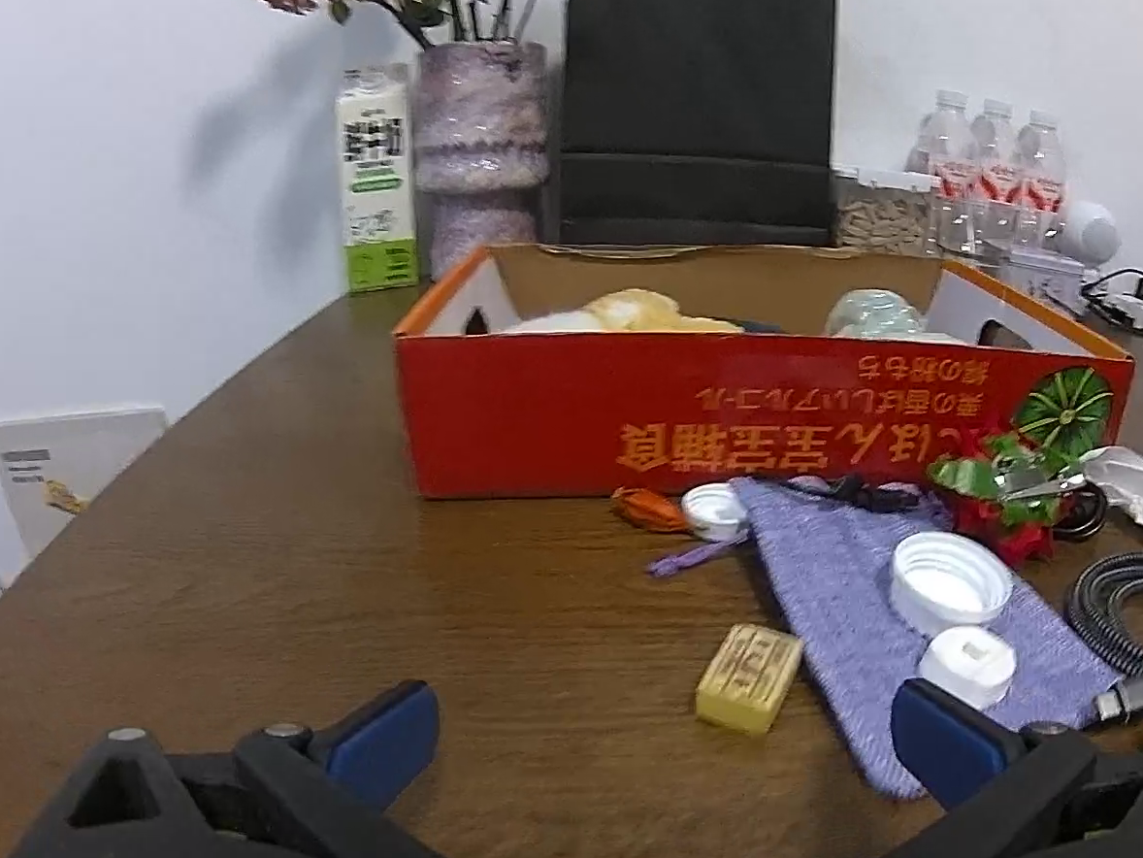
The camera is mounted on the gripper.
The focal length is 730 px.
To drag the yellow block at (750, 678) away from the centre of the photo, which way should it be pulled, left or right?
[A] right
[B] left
A

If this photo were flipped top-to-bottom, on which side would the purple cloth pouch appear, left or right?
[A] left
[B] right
B

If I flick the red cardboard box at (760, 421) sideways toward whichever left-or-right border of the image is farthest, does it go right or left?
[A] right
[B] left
B

